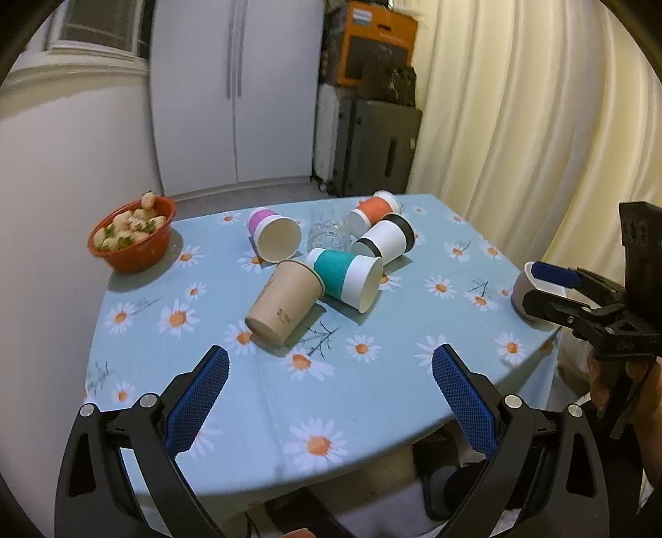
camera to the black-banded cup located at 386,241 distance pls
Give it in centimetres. Around 38.0 centimeters.
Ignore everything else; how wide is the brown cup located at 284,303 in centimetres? Around 5.7 centimeters.
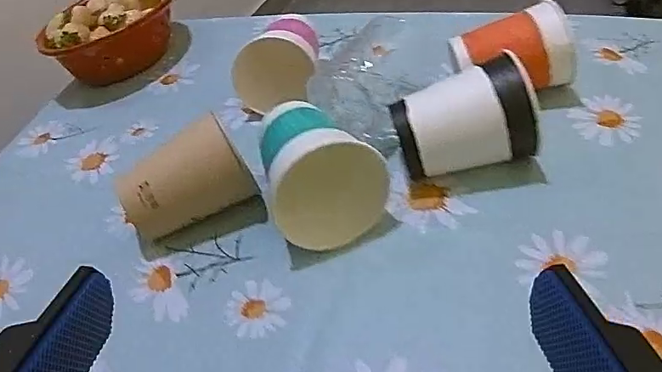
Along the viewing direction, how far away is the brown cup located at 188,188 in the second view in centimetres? Around 33.5 centimeters.
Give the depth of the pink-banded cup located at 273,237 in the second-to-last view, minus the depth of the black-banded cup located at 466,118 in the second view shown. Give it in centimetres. 5.6 centimeters.
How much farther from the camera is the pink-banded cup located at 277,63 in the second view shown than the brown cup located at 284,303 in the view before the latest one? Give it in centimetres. 15.1 centimeters.
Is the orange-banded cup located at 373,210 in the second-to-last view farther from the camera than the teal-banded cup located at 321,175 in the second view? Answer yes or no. Yes.
